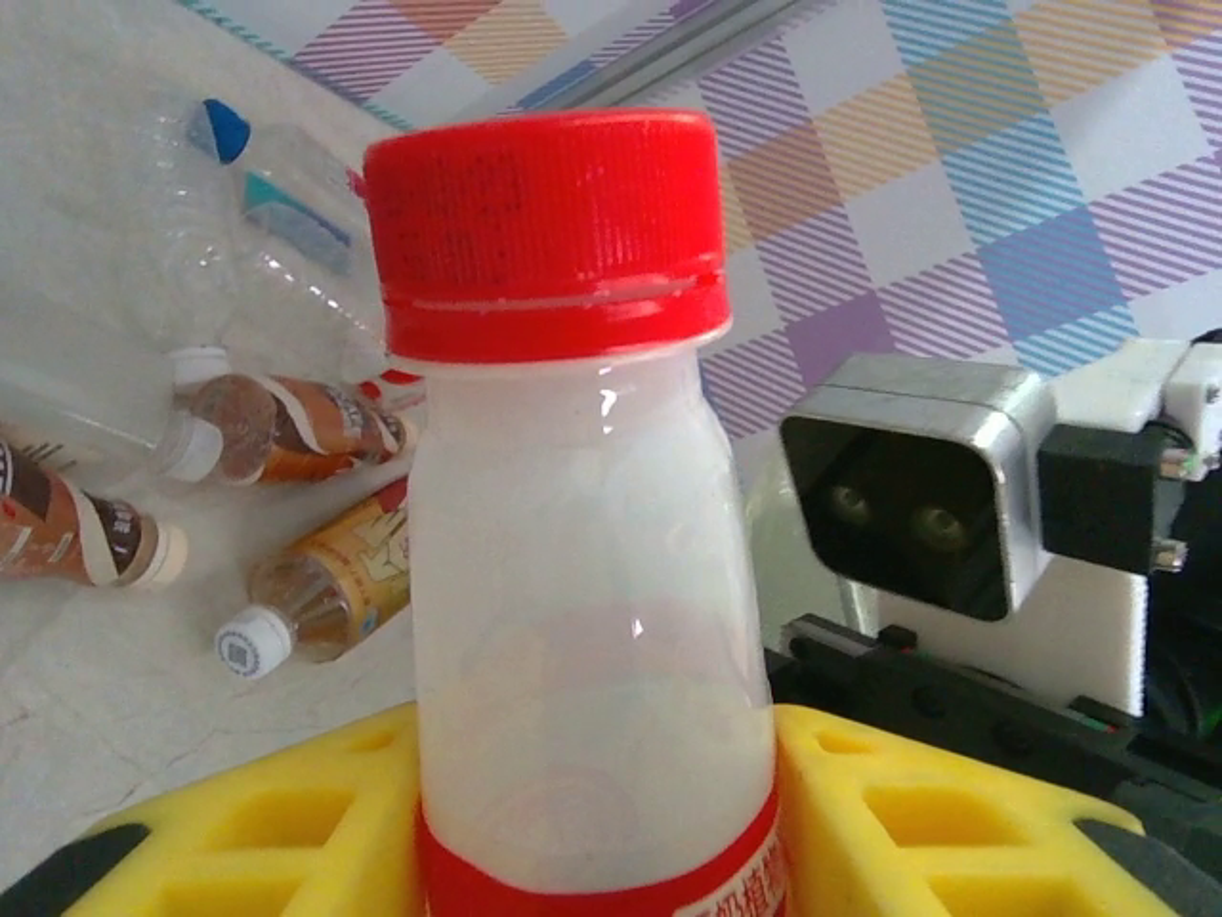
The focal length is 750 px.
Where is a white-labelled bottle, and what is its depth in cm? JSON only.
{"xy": [600, 753], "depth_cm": 5.8}
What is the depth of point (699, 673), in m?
0.06
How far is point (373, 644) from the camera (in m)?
0.46
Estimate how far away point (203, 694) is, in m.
0.36
